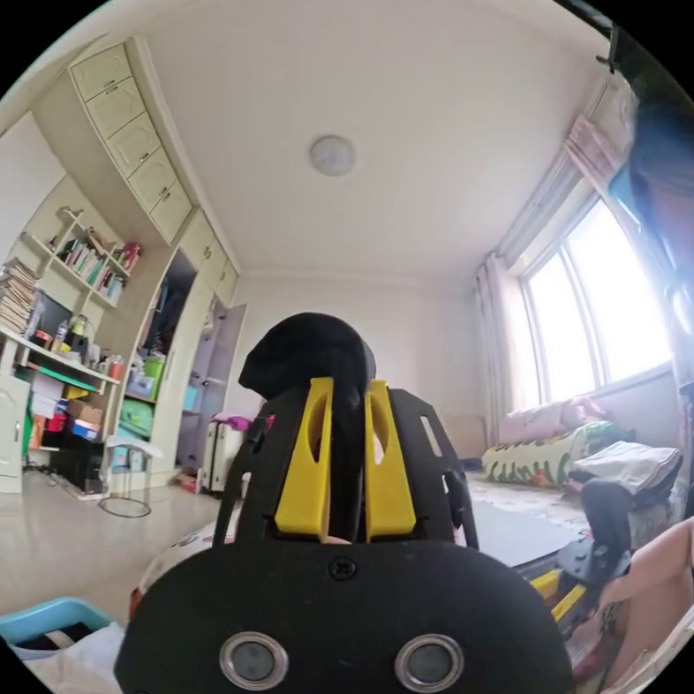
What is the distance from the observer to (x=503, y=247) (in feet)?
9.64

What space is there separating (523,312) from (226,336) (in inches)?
163.32

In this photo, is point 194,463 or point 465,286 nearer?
point 194,463

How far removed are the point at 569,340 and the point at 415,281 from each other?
2.43 m

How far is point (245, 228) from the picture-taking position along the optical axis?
3.13 metres

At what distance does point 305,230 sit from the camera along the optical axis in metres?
3.17

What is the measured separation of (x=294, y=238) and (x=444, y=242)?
2.07 m

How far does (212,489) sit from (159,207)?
10.229 feet

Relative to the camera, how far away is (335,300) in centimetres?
374.7

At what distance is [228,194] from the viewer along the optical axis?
8.543 ft

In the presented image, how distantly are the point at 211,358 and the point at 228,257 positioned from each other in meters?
1.57

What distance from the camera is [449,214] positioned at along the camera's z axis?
273.8 cm

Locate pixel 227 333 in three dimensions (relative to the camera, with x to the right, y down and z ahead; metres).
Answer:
(-1.802, -0.235, 3.508)

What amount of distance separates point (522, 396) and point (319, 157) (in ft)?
11.08

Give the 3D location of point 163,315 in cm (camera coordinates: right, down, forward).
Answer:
(-205.6, -40.1, 235.9)

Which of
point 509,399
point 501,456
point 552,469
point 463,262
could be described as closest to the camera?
point 552,469

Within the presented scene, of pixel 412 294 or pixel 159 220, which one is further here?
pixel 412 294

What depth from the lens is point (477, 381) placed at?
10.611 ft

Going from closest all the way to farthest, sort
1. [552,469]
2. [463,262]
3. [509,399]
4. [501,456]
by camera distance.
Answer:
[552,469], [501,456], [509,399], [463,262]

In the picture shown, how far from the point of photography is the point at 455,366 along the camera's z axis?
332.7cm

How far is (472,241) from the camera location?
3036 millimetres

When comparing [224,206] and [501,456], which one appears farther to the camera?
[224,206]

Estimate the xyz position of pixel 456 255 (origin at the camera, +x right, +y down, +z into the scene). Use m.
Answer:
(1.585, -1.366, 3.308)
